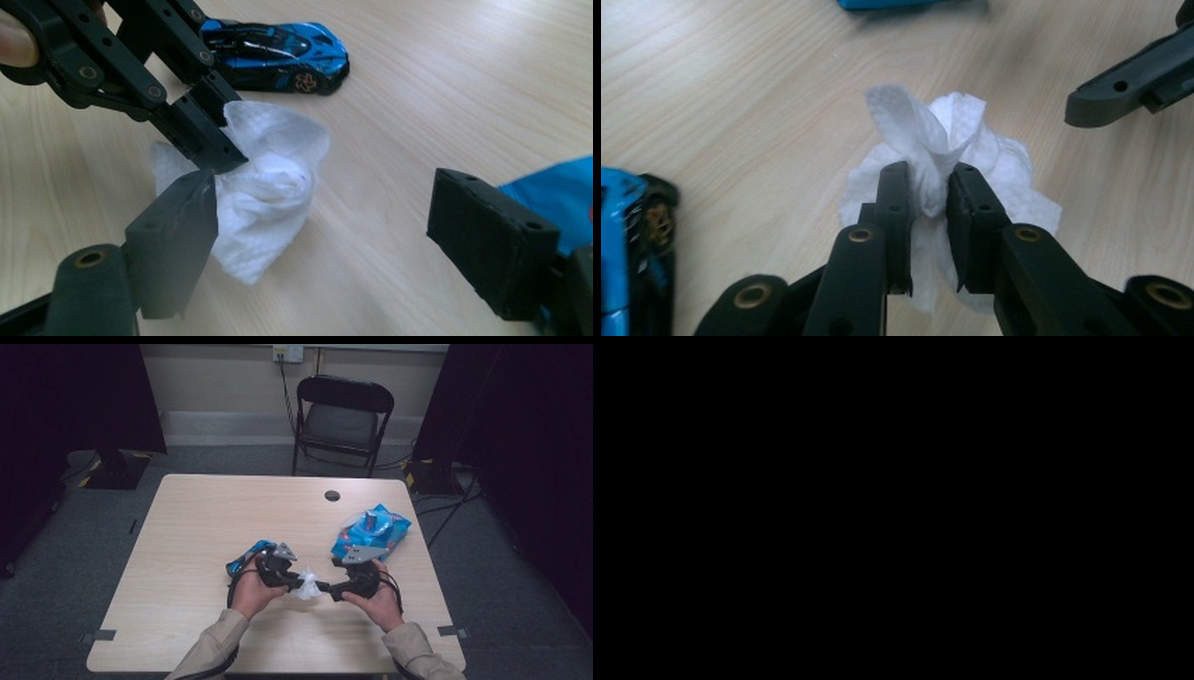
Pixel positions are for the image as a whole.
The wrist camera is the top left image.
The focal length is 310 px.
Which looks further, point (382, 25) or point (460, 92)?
point (382, 25)

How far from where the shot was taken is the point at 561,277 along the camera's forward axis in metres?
0.060

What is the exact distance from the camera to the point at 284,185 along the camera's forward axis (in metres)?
0.120

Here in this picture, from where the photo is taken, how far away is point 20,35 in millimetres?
97

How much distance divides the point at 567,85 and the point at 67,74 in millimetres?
316

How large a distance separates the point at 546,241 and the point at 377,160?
0.137 metres

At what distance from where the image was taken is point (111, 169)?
0.205 meters

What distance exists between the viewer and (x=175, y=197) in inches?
2.82

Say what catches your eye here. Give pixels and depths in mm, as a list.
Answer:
- crumpled white tissue (273, 189): 117 mm
- blue snack bag (553, 189): 132 mm
- blue toy car (280, 53): 234 mm

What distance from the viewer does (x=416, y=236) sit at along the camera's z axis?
16.5cm

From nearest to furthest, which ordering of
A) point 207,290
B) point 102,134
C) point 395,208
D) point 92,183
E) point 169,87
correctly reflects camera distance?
point 207,290
point 395,208
point 92,183
point 102,134
point 169,87

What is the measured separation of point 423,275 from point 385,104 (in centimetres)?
12.9

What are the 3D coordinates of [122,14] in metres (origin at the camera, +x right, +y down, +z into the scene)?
(-0.080, -0.071, 0.139)

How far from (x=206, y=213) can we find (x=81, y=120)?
0.727 ft

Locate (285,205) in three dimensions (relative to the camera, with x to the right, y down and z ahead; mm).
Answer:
(-4, 14, 115)

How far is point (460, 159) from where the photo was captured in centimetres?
19.6

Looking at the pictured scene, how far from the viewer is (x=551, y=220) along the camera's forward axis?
0.430 feet

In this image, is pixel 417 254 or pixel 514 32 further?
pixel 514 32
